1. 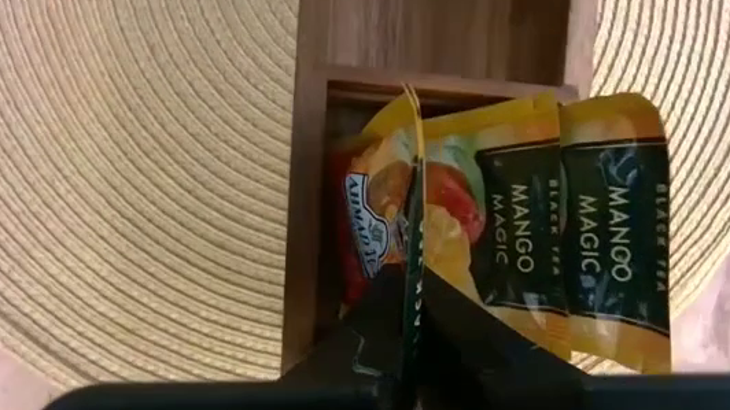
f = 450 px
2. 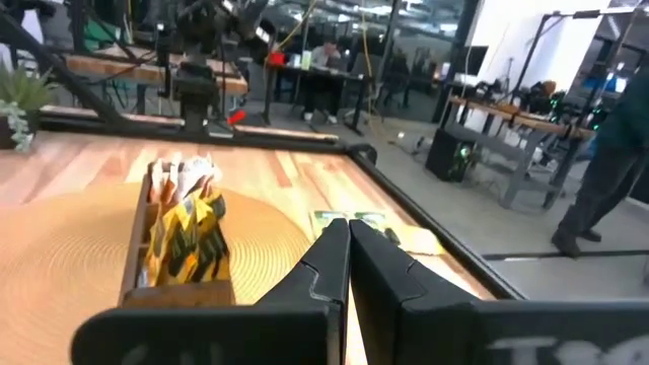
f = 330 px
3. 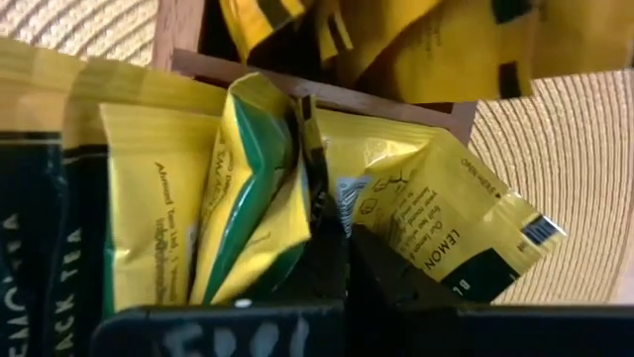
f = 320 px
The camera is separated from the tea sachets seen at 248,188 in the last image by seven centimetres.
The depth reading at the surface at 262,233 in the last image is seven centimetres.
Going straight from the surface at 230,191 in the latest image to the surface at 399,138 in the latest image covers five centimetres.
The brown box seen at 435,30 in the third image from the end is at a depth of sixteen centimetres.
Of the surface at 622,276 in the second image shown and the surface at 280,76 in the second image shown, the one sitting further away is the surface at 280,76 in the second image shown.
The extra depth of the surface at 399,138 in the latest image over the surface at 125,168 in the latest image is three centimetres.
